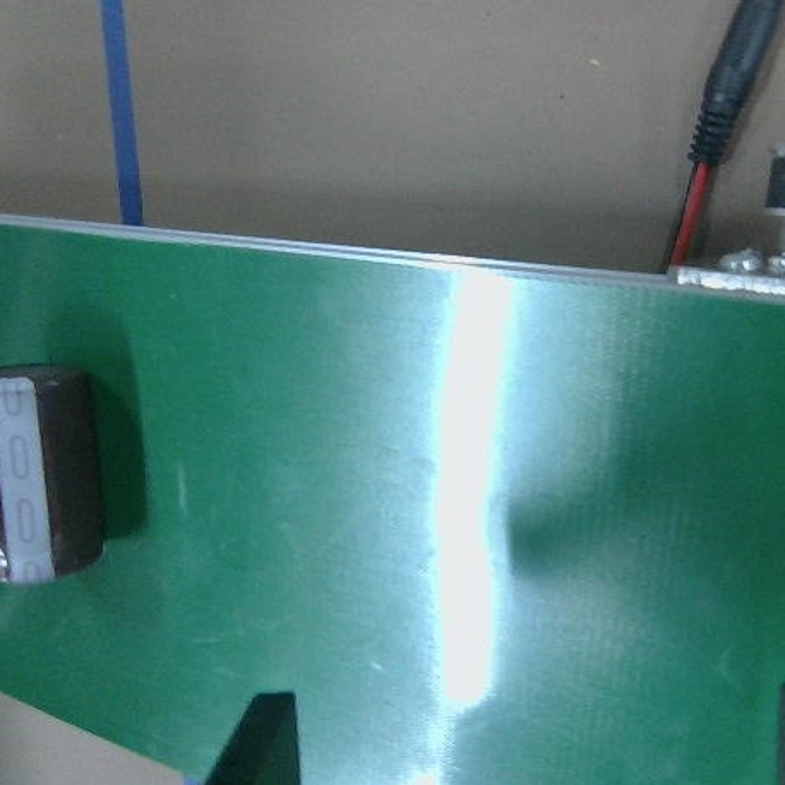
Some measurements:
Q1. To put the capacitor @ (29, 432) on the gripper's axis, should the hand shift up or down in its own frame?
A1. The gripper should go up.

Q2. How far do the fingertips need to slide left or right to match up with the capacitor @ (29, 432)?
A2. Close to 12.1 centimetres to the left.

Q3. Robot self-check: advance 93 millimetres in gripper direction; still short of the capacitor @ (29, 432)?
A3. No

